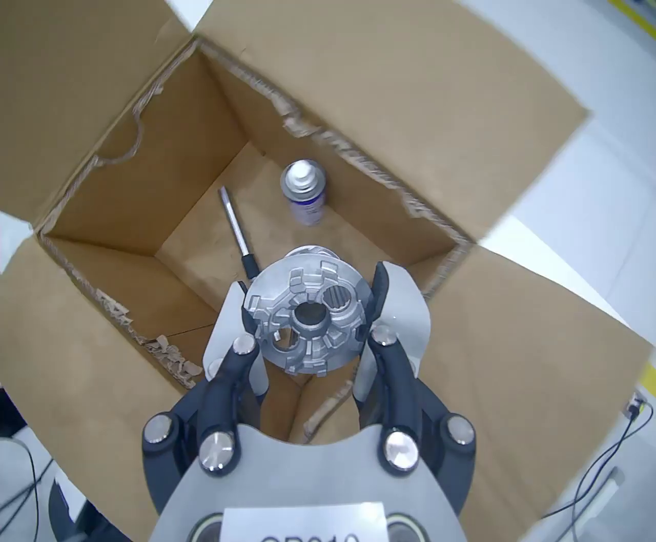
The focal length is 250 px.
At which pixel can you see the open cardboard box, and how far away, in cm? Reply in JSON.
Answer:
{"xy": [512, 332], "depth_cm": 15.3}

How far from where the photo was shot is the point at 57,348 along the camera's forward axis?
0.185 meters

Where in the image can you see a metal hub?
(307, 321)

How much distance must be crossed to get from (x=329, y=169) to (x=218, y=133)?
0.553 ft

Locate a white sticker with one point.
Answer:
[304,524]

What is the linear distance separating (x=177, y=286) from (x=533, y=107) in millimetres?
404

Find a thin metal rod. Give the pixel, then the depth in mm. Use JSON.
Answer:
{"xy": [234, 220], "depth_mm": 334}

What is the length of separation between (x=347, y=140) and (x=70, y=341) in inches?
10.65

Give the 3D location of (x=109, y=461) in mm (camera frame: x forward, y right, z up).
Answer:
(176, -163, -147)

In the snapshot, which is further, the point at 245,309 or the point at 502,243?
the point at 502,243

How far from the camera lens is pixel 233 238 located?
0.347 m

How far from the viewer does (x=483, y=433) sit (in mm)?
136

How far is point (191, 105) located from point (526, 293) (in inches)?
13.51

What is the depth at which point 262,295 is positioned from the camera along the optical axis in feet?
0.351

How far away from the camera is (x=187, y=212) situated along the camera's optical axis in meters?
0.355

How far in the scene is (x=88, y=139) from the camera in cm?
20.1

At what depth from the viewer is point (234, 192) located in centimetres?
35.1

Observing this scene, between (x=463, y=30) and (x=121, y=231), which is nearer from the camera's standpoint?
(x=463, y=30)

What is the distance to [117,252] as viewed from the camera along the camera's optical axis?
288 millimetres

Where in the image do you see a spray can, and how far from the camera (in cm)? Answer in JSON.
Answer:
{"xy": [304, 192], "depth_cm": 24.9}

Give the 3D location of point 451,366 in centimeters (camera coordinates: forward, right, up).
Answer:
(15.6, 8.1, -6.2)
